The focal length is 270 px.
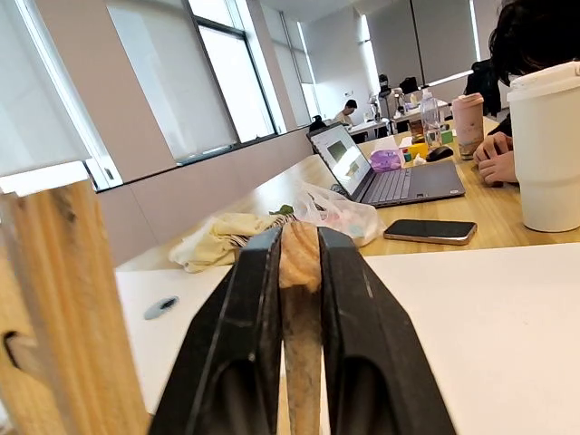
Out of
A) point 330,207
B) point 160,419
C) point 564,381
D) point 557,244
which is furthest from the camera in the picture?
point 330,207

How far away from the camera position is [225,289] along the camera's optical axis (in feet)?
0.22

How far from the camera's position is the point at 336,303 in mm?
61

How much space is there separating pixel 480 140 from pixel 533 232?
19.19 inches

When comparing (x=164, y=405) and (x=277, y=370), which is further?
(x=277, y=370)

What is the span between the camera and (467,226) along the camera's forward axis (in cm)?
46.2

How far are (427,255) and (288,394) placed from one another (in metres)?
0.36

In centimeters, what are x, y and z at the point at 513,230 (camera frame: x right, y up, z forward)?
(33.2, -0.4, 41.9)

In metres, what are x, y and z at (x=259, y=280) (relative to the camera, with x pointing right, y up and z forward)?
(-0.009, -0.013, 0.067)

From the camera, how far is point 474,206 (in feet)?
1.74

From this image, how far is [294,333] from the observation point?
83 millimetres

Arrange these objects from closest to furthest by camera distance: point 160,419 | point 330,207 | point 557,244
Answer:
1. point 160,419
2. point 557,244
3. point 330,207

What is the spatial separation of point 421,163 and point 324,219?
1.851 feet

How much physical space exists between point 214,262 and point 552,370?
0.54 metres

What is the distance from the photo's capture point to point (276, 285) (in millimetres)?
75

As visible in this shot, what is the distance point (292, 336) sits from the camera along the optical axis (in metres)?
0.08

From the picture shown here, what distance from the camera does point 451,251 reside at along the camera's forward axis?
1.370 ft

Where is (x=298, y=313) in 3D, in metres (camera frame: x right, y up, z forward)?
(0.001, -0.024, 0.079)

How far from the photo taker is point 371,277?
6.8cm

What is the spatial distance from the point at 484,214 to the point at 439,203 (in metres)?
0.10

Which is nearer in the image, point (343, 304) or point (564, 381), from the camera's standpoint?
point (343, 304)

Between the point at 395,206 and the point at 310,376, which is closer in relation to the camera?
the point at 310,376

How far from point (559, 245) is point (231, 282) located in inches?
17.32
